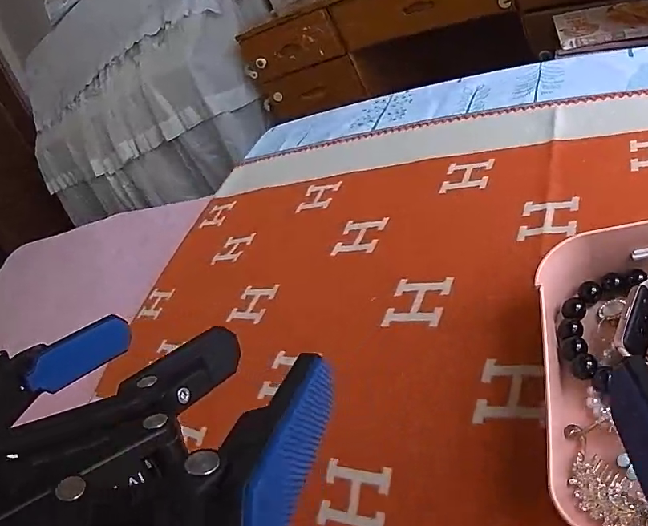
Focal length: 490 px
Question: How far into the scene is point (394, 459), counting from the camera in cm? Digits only.
Answer: 27.6

Question: Can you tell how far point (482, 245) is from the camera in cm? Digits only.
Answer: 36.0

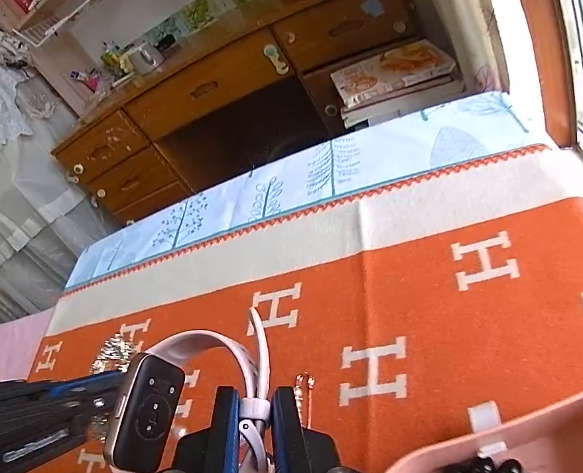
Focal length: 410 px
Question: How far into the scene is point (484, 220), counting from the camera in cm? Digits only.
Answer: 29.8

Question: Can you tell how far point (155, 120) is from the camera in cm? Digits only.
Answer: 113.7

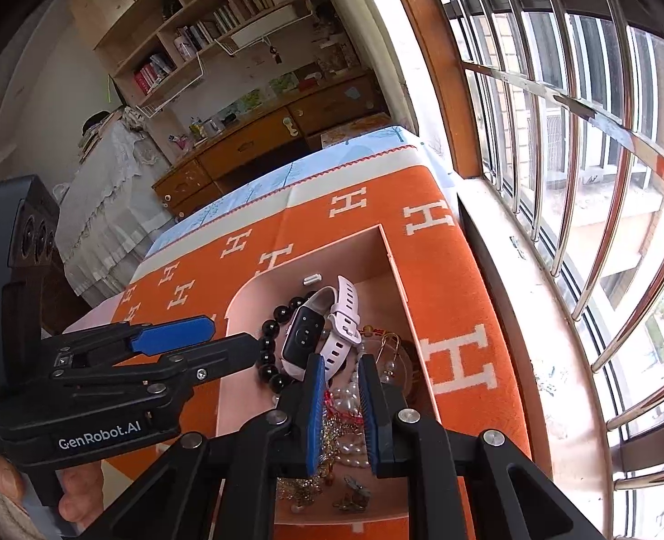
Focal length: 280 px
Question: How far into the scene is point (342, 476), counting from the camera in cm? Digits only.
Answer: 12.9

Question: Can you tell how far point (463, 357) is from the camera in cm? Digits only.
Answer: 15.3

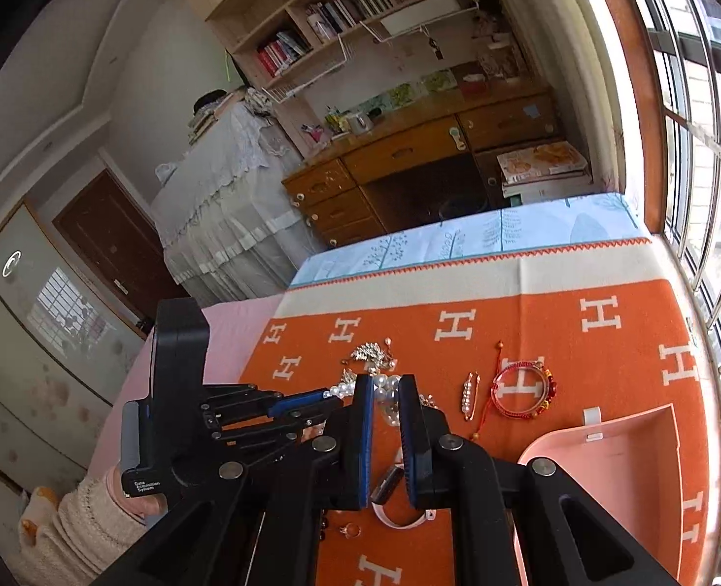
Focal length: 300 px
Question: How far into the scene is point (239, 229), counting from the camera in cm? Digits only.
Answer: 152.3

Question: Can you tell how far point (165, 251) is from the camera in cm? Digits only.
Answer: 212.0

